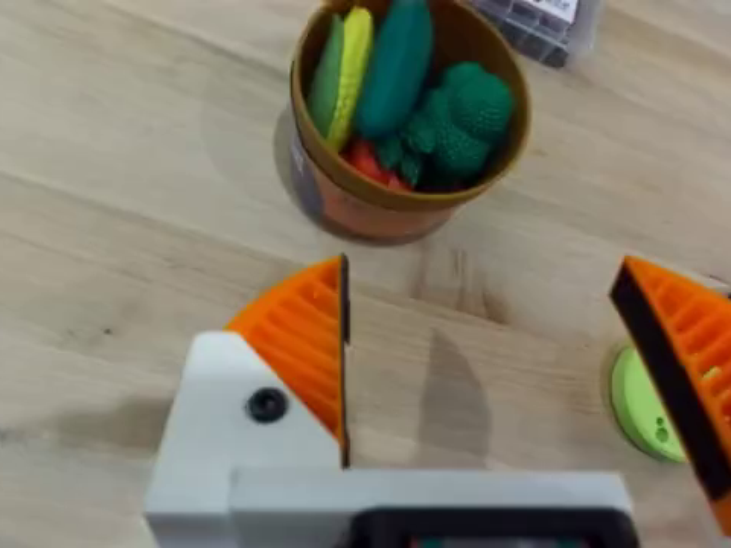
point x=128, y=273 distance from viewpoint: 13 in.
3D distance between point x=612, y=134 and point x=590, y=360: 7 in.
depth order point x=489, y=422 vs point x=70, y=232 - farther: Point x=489, y=422.
3D distance between point x=489, y=422 and point x=558, y=261: 5 in.
